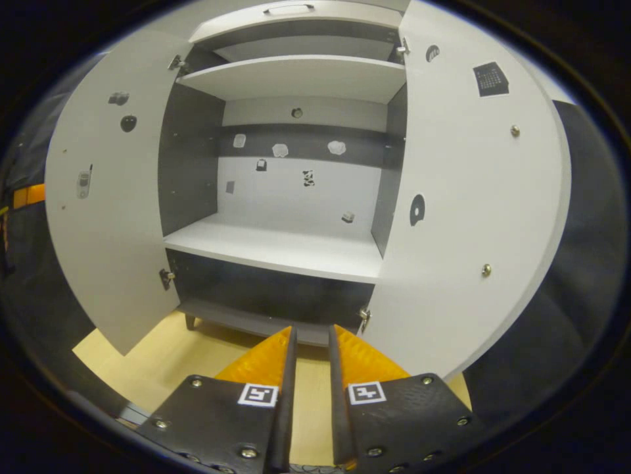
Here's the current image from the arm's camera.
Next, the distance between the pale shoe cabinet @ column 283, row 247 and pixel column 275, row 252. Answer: 3.1 cm.
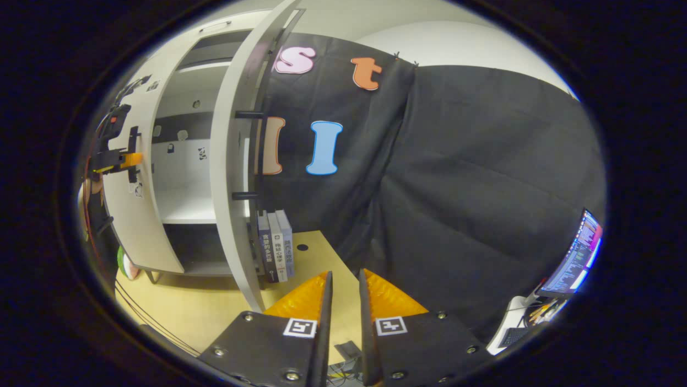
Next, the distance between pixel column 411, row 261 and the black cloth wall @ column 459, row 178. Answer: 54.3 cm.
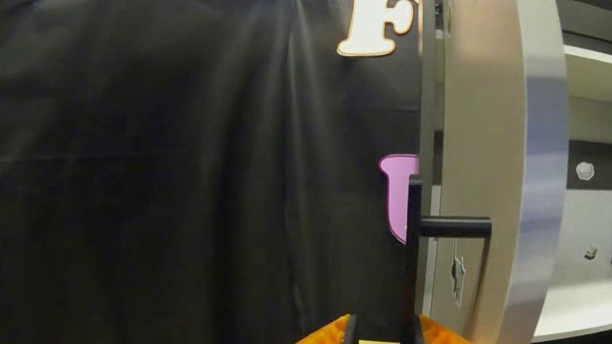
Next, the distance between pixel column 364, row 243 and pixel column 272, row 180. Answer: 15.3 cm.
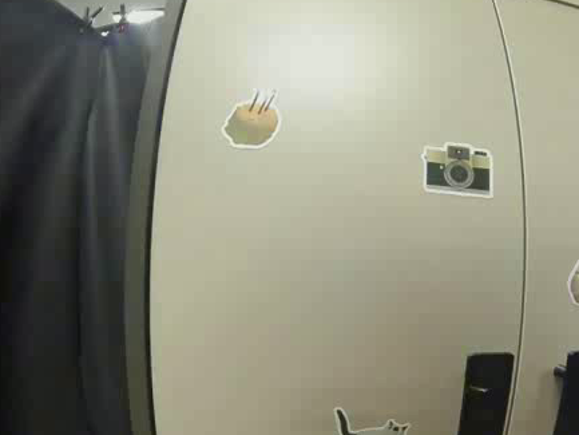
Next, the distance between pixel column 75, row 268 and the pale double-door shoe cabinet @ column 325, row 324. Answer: 80.9 cm.
